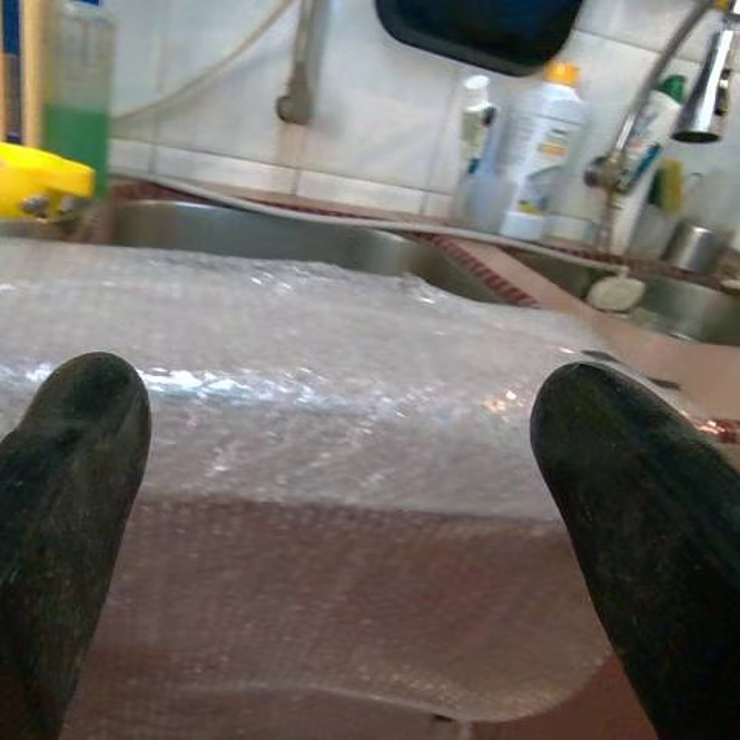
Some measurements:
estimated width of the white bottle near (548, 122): 3 in
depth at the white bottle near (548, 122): 31 in
